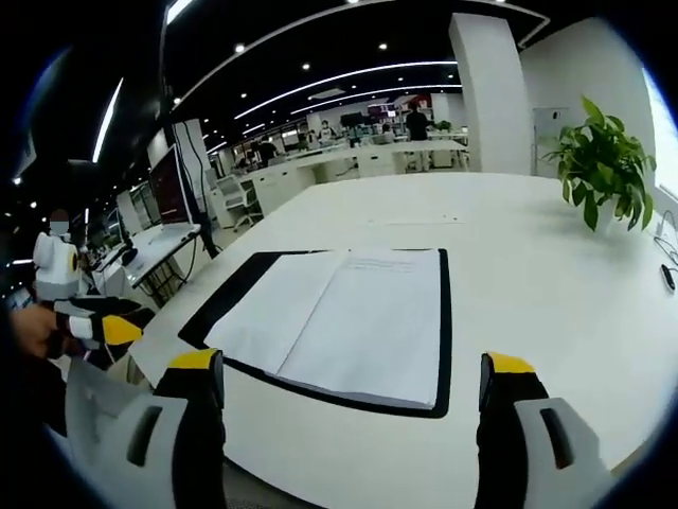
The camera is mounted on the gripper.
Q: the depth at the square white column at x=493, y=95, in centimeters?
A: Approx. 159.9 cm
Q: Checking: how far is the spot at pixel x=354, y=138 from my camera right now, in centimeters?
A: Approx. 484.9 cm
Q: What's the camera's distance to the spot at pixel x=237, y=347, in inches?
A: Approx. 11.7 in
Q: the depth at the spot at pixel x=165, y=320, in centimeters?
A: Approx. 39.9 cm
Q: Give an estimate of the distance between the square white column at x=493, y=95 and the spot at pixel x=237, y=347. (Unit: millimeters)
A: Approx. 2985 mm
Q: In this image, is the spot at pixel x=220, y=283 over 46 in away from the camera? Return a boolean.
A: False
